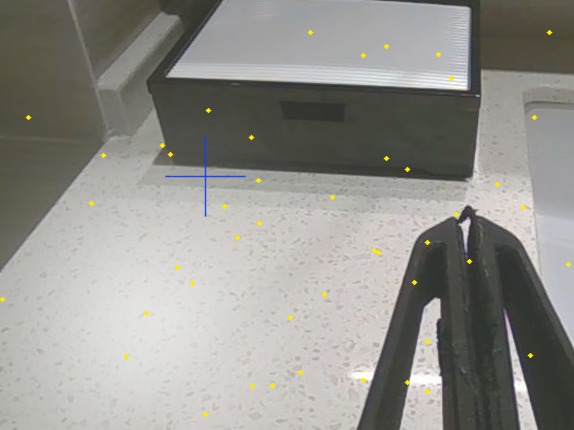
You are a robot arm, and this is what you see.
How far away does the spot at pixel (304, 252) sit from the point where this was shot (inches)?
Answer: 16.4 inches
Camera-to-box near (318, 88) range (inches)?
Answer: 17.4 inches
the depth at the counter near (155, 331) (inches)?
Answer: 14.8 inches
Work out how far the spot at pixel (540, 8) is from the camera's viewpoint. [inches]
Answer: 24.9 inches
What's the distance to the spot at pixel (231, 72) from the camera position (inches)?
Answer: 18.4 inches
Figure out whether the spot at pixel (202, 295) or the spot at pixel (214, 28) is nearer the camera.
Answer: the spot at pixel (202, 295)
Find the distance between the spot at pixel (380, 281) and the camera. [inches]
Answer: 15.3 inches
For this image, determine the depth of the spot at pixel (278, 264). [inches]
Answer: 16.1 inches
